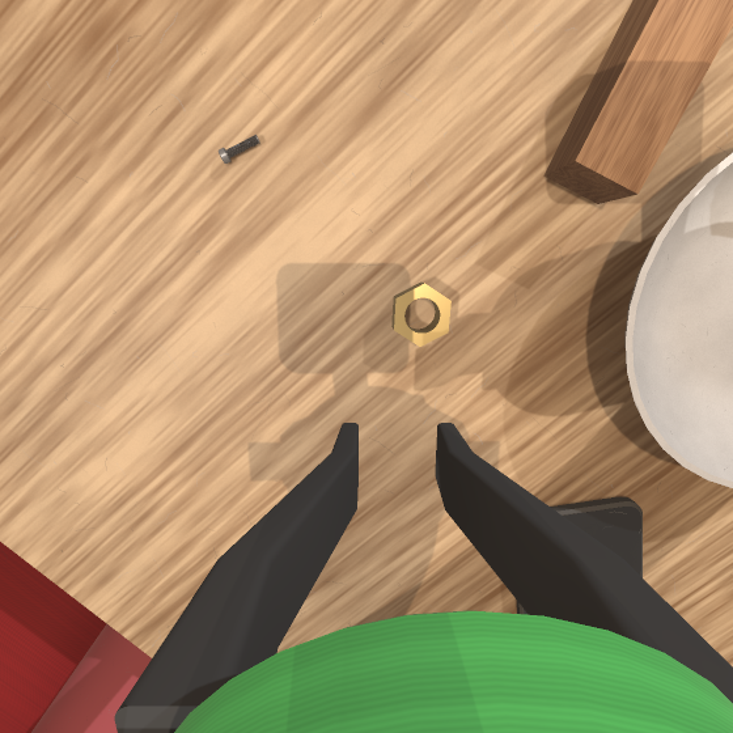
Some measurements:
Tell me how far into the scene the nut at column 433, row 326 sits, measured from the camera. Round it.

0.20 metres.

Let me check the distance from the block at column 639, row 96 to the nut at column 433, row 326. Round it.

0.12 metres.

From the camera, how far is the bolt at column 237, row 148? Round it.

0.18 metres.

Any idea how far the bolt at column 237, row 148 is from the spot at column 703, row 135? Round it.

0.21 metres.

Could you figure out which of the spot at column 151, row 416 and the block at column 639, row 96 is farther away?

The spot at column 151, row 416.

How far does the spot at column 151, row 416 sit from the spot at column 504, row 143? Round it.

0.22 metres.

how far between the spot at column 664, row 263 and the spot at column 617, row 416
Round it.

0.08 metres.

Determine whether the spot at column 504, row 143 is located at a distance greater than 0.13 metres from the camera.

Yes.

